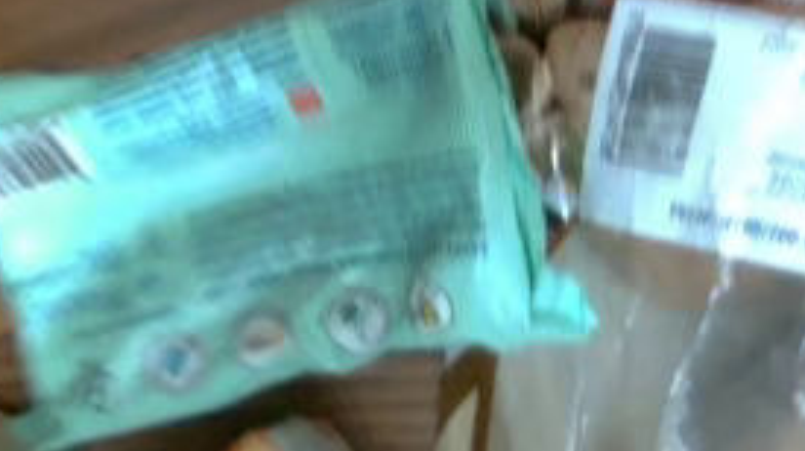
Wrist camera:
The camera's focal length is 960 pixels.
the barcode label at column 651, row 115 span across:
12 mm.
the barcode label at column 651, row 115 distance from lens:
157 mm.
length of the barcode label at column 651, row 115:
23 mm.
